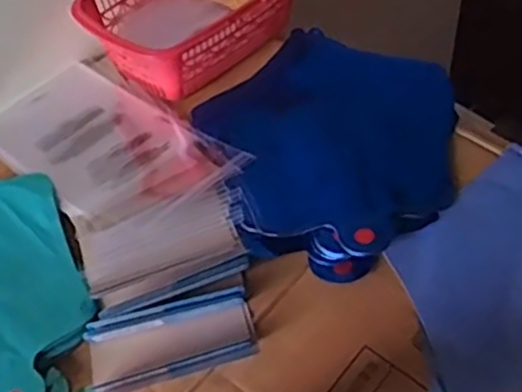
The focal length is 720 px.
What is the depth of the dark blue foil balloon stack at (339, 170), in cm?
65.1
